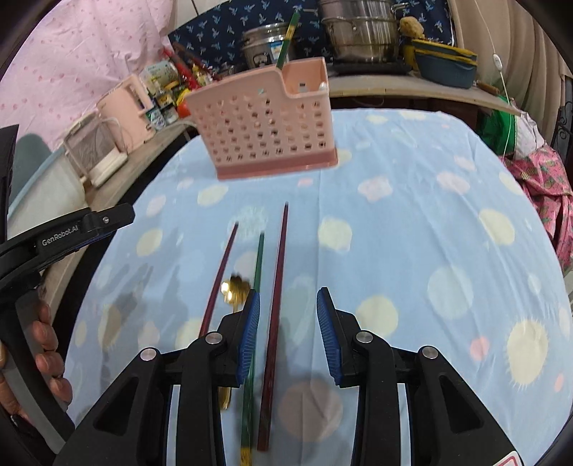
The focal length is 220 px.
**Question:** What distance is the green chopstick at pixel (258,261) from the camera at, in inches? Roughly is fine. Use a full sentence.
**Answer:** In camera coordinates, the green chopstick at pixel (258,261) has a depth of 8 in.

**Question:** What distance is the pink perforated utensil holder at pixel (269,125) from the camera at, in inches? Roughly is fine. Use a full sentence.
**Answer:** In camera coordinates, the pink perforated utensil holder at pixel (269,125) has a depth of 10 in.

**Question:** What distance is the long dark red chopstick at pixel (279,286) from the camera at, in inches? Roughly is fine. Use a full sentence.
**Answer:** In camera coordinates, the long dark red chopstick at pixel (279,286) has a depth of 7 in.

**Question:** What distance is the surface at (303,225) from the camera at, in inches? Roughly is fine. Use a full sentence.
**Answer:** In camera coordinates, the surface at (303,225) has a depth of 9 in.

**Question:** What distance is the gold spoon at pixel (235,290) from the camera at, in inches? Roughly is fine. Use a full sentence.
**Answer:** In camera coordinates, the gold spoon at pixel (235,290) has a depth of 7 in.

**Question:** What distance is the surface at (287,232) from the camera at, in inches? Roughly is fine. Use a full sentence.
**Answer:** In camera coordinates, the surface at (287,232) has a depth of 9 in.

